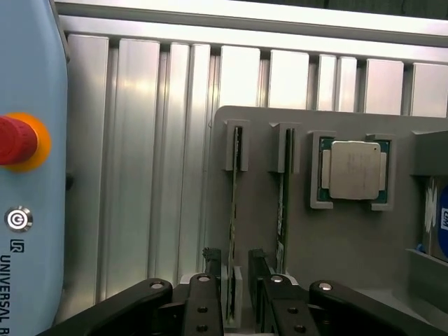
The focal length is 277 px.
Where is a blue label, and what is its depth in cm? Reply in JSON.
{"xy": [441, 224], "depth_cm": 19.8}
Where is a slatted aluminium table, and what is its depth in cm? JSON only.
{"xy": [174, 139], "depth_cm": 21.9}
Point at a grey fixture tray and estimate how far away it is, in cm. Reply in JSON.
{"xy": [335, 238], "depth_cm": 21.7}
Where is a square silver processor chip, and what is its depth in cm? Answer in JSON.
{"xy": [354, 170], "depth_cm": 20.3}
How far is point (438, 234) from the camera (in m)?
0.201
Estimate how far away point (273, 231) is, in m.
0.214
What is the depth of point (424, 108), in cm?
22.6
